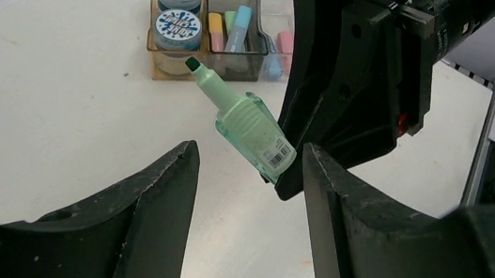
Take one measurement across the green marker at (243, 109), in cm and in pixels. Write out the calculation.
Real size ≈ 2.6 cm
Endpoints: (220, 132), (256, 97)
Apparent size = √((256 - 220)² + (132 - 97)²) = 50 px
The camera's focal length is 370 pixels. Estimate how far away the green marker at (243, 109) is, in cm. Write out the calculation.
Distance from the camera = focal length × real size / apparent size = 370 × 2.6 / 50 = 19.2 cm
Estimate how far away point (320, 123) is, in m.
0.205
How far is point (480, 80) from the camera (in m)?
0.694
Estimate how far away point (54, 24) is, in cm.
54.4
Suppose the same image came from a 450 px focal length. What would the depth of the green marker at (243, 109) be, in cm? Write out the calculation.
Distance from the camera = focal length × real size / apparent size = 450 × 2.6 / 50 = 23.4 cm
